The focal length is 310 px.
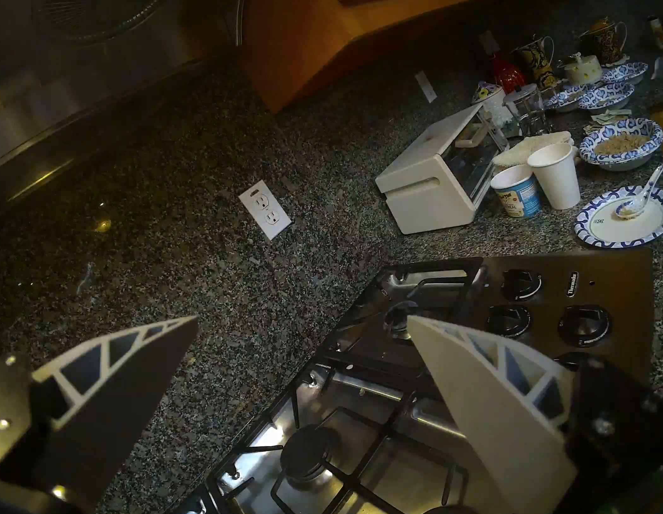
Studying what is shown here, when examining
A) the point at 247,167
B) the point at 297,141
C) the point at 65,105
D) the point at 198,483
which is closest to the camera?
the point at 65,105

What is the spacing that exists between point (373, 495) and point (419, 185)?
626 millimetres

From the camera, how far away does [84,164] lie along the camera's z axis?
16.91 inches

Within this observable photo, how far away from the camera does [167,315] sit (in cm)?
50.2

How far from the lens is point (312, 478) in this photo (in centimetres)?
38.9

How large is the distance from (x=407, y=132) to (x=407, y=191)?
29.0cm

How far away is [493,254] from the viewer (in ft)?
1.938

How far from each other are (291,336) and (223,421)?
0.209 meters

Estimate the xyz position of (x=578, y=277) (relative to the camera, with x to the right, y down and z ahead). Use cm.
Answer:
(35.4, 3.2, 41.4)

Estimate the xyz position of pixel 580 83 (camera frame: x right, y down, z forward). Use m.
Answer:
(0.925, -0.619, 0.954)

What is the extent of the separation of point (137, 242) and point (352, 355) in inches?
16.53

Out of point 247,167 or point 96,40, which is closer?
point 96,40

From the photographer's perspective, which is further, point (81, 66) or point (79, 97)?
point (79, 97)

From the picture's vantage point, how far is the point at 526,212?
614mm

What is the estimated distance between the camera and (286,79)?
0.567 metres

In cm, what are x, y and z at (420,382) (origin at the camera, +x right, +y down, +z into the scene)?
(12.5, 17.5, 42.9)

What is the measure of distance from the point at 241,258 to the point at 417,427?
413 mm

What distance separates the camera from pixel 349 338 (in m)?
0.597

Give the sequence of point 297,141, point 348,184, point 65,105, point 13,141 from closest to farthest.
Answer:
point 13,141 → point 65,105 → point 297,141 → point 348,184

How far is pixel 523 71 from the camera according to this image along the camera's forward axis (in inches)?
48.78

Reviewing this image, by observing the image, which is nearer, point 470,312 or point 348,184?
point 470,312

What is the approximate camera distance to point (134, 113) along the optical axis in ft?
1.559

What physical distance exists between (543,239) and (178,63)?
2.399 ft
